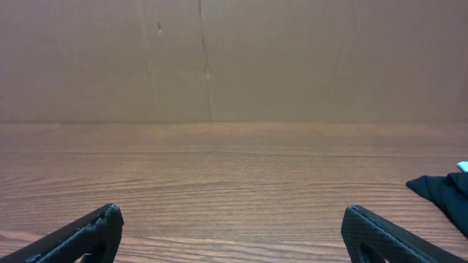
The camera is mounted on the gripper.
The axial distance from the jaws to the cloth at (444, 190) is 20 centimetres.
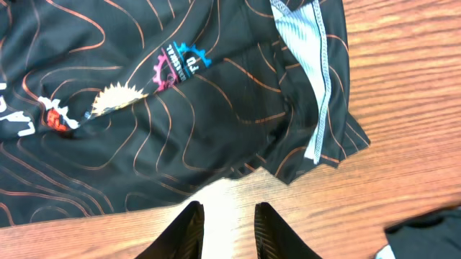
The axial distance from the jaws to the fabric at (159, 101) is 10 centimetres.
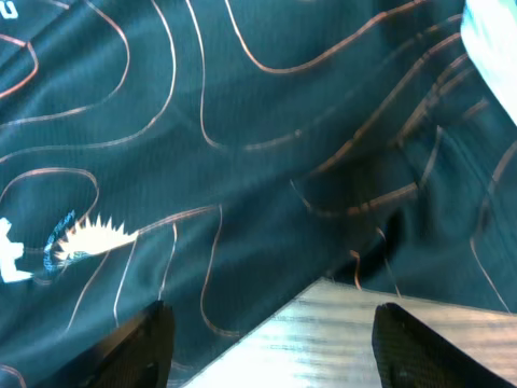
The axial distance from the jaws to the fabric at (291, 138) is 5 centimetres.
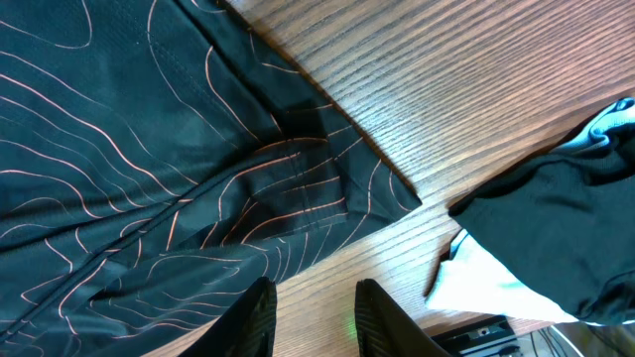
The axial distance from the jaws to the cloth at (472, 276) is 12 centimetres.
